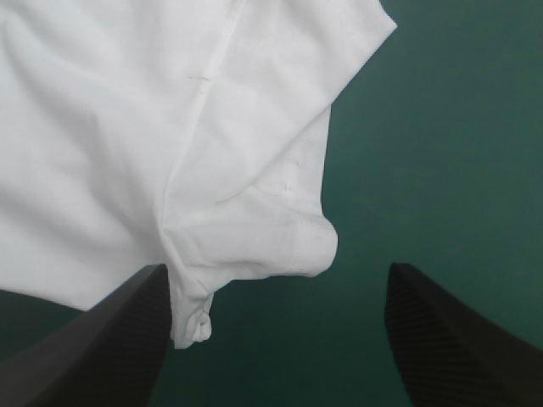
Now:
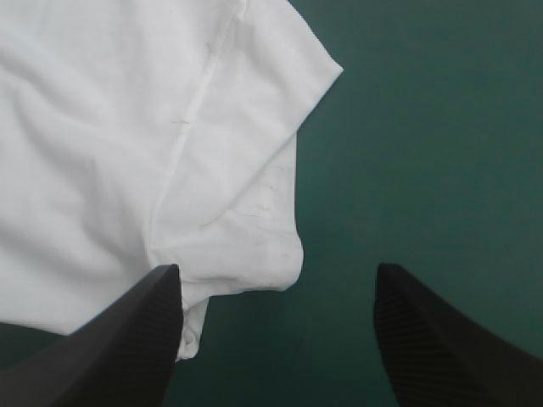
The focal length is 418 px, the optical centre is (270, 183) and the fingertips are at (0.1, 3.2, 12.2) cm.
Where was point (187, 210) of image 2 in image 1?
[205, 184]
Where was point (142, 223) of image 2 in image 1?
[153, 196]
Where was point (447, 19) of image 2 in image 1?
out of view
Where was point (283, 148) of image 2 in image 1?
[318, 118]
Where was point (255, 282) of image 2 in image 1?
[284, 267]
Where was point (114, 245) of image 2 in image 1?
[123, 217]
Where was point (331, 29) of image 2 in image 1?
out of view
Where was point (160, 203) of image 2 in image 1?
[174, 174]
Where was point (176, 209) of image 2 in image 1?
[192, 181]
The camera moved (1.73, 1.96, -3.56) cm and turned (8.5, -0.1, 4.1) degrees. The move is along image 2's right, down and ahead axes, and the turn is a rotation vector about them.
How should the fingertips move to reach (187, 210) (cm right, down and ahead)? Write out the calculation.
Same point in image 1: (205, 184)
Lens distortion: small
With the camera's turn undone = (205, 184) rotated by (-8.5, 0.1, -4.1) degrees = (207, 251)
Disparity in y = 251 − 210 = 41 px
Pixels from centre = 251 − 183 = 68 px
Depth = (focal length × move down − pixels from centre × move ahead) / disparity = (418 × 1.96 − 68 × (-3.56)) / 41 = (819.28 − (-242.08)) / 41 = 1061.36 / 41 = 25.9 cm
Right of the camera = (x − centre x) × depth / focal length = (187 − 270) × 25.9 / 418 = -5.1 cm
Down from the camera = (y − centre y) × depth / focal length = (210 − 183) × 25.9 / 418 = 1.7 cm
From the fingertips = (right, down, depth) − fingertips = (-5.1, 1.7, 25.9) − (0.1, 3.2, 12.2) = (-5.2, -1.5, 13.7) cm
Between the fingers? no
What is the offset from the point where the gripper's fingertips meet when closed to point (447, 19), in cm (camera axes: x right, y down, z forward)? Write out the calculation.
Same point in image 1: out of view, so can't triangulate
Depth by eye ≈ 28.5 cm
Right of the camera ≈ 11.9 cm
Down from the camera ≈ -11.1 cm
From the fingertips = (right, down, depth) − fingertips = (11.9, -11.1, 28.5) − (0.1, 3.2, 12.2) = (11.8, -14.3, 16.3) cm
Between the fingers? no
